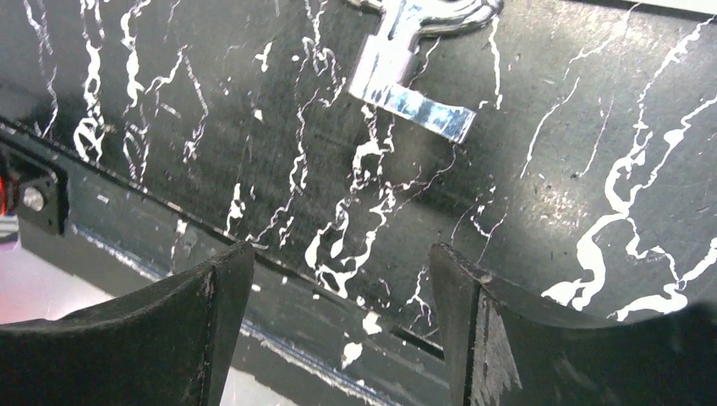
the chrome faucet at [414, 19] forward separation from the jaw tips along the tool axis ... 9.7 cm
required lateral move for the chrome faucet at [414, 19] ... Right
